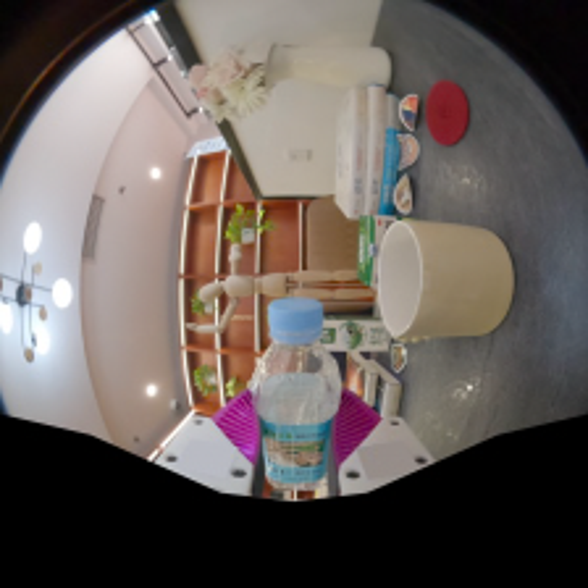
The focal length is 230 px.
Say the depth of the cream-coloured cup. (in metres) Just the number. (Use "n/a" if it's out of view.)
0.11
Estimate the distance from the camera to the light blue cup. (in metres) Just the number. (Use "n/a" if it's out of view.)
n/a
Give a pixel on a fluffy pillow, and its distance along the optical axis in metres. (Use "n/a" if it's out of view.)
n/a
